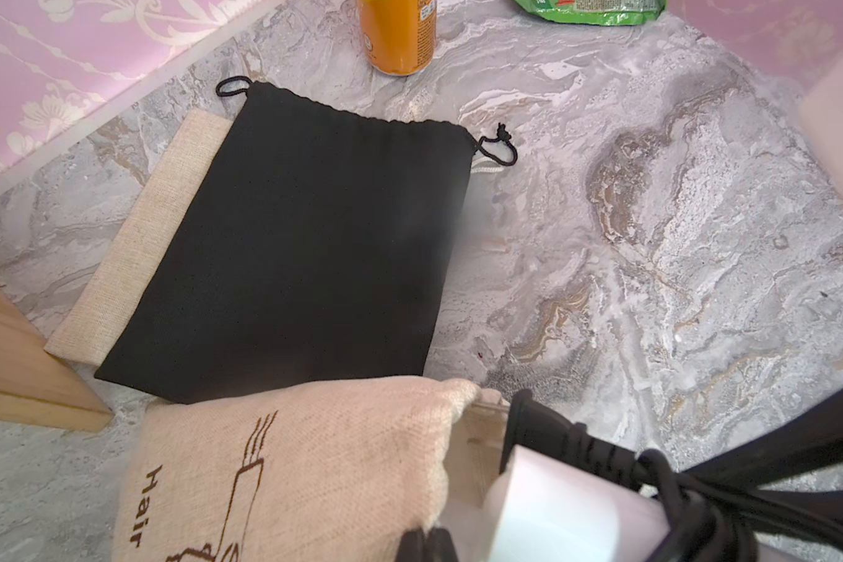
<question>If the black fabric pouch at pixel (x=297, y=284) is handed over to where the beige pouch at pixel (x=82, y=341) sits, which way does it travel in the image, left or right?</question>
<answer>Left</answer>
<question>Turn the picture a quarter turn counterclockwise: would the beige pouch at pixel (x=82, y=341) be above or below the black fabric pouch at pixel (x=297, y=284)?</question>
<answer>Below</answer>
